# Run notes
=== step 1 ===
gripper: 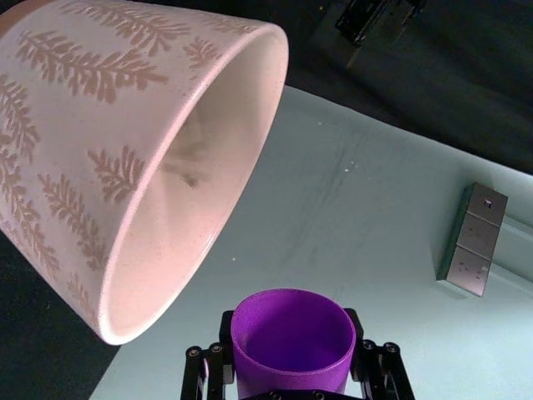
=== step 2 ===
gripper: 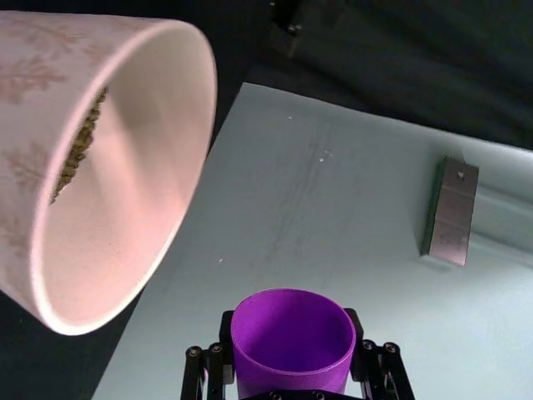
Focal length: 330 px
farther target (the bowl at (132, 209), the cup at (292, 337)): the bowl
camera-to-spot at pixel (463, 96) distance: 30.9 in
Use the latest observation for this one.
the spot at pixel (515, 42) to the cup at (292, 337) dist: 31.2 in
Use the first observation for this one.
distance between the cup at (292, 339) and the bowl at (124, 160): 5.1 in
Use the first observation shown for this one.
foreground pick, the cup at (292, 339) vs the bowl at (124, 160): the bowl
